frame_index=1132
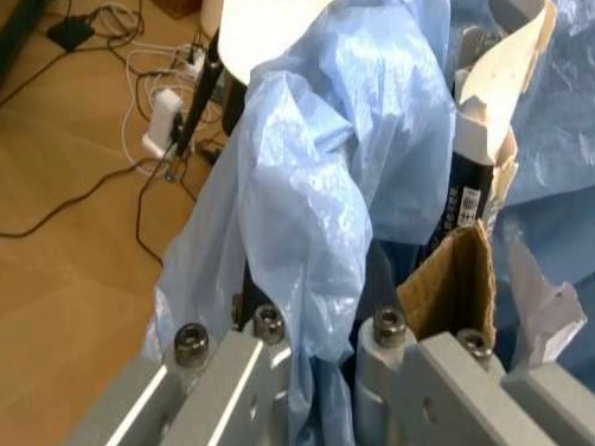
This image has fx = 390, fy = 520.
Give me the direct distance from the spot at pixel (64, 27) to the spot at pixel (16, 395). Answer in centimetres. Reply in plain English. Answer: About 107.5 cm apart.
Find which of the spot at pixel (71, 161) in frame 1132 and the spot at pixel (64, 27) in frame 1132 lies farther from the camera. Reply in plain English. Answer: I think the spot at pixel (64, 27) in frame 1132.
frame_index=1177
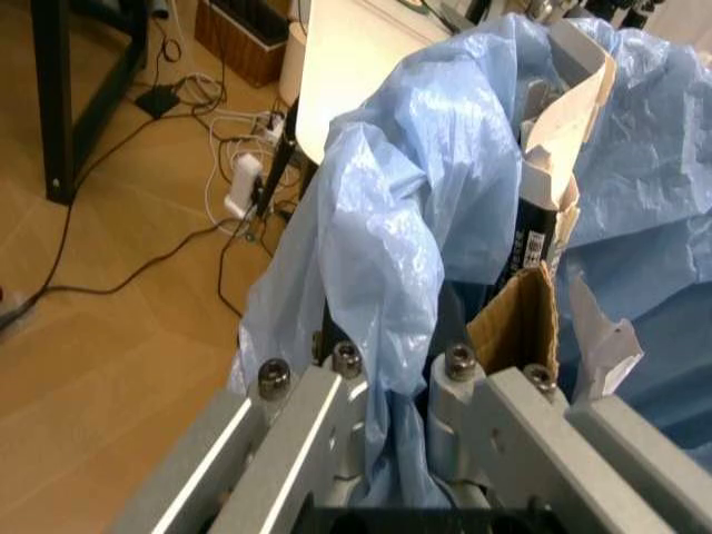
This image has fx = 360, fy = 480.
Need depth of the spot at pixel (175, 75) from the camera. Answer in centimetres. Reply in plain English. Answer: Roughly 158.7 cm.
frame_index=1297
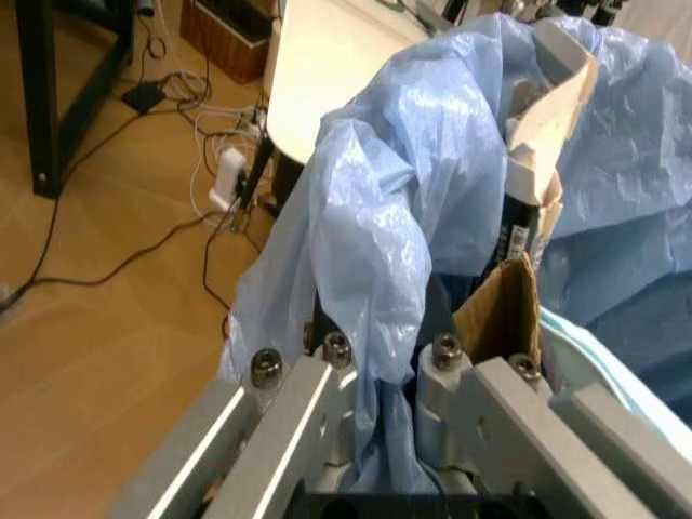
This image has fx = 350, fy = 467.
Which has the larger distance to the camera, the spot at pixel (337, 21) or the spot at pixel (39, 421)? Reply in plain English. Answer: It's the spot at pixel (39, 421).
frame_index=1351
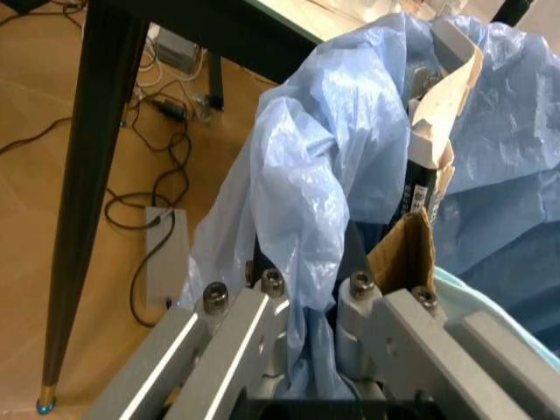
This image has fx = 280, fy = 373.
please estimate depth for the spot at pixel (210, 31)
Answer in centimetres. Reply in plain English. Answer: Roughly 21.9 cm from the viewpoint.
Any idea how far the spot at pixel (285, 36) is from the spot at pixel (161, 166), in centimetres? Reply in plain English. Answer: About 99.8 cm, straight-line.
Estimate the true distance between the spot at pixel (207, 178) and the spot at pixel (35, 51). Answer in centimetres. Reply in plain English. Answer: Just about 74.4 cm.
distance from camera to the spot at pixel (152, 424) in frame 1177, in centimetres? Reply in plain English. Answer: 84.0 cm or so.
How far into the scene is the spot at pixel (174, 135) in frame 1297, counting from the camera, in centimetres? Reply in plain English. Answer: I'd say 140.7 cm.
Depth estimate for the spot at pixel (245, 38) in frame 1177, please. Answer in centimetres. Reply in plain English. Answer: 175.2 cm, roughly.
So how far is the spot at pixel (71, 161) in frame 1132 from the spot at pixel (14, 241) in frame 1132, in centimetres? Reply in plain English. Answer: About 26.8 cm apart.
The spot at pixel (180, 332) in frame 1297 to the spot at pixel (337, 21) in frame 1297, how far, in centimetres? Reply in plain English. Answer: Just about 79.1 cm.
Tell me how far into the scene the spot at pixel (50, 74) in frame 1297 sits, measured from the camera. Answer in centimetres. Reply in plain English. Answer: The camera is 87.1 cm from the spot at pixel (50, 74) in frame 1297.
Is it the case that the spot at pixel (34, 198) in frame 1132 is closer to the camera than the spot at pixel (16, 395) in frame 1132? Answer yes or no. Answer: No.
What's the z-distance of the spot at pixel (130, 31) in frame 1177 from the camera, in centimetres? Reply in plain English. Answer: About 145.1 cm.
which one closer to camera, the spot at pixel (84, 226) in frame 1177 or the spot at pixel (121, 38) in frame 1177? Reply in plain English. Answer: Should be the spot at pixel (84, 226) in frame 1177.
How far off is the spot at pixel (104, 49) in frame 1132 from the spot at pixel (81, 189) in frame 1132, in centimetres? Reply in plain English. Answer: About 58.4 cm apart.
